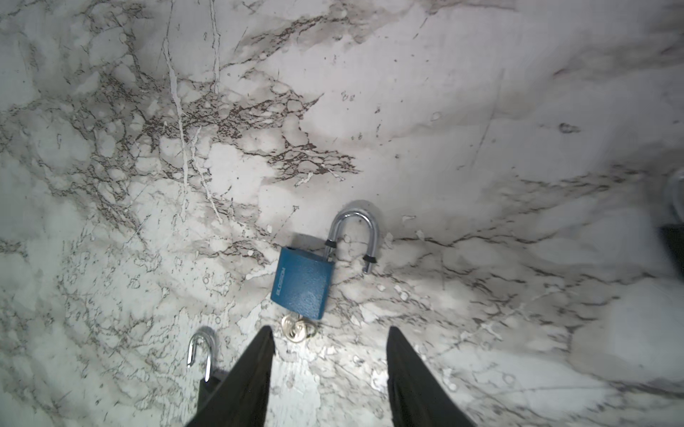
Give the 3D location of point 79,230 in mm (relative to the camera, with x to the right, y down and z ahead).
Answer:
(-261, 25, 247)

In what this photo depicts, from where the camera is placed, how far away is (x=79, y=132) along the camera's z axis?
254mm

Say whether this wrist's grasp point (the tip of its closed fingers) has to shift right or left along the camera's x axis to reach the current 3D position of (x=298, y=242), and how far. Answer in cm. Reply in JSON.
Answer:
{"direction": "left", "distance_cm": 2.3}

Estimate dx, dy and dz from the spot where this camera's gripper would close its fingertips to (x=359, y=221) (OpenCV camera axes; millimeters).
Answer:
(19, -41, 62)

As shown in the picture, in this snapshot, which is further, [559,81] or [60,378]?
[60,378]

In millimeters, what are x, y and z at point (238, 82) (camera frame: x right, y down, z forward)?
(-74, -92, 190)

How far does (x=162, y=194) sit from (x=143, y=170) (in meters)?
0.033

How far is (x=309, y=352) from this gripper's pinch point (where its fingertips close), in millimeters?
83

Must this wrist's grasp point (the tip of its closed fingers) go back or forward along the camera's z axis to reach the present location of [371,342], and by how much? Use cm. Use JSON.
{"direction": "forward", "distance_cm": 5.6}

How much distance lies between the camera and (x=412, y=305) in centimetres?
14.4

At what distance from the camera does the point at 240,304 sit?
0.182 metres

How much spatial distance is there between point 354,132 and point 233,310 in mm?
154

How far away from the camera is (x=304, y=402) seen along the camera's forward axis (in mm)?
163

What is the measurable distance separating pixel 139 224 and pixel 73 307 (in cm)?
12.5

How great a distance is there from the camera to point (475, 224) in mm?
135

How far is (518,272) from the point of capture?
0.127 metres

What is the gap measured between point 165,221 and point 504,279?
25.4cm

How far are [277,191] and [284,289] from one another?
64 millimetres

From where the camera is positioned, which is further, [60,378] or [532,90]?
[60,378]

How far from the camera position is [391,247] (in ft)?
0.488

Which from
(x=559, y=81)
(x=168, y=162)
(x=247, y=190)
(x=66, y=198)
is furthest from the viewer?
(x=66, y=198)

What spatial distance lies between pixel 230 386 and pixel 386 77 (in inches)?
6.49

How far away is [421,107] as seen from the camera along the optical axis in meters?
0.146

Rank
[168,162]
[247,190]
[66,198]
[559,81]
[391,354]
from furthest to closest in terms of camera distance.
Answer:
[66,198] → [168,162] → [247,190] → [559,81] → [391,354]

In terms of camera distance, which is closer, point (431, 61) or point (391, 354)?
point (391, 354)

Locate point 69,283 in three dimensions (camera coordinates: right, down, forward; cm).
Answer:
(-27.4, 7.7, 24.9)

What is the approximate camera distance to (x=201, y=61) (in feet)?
0.668
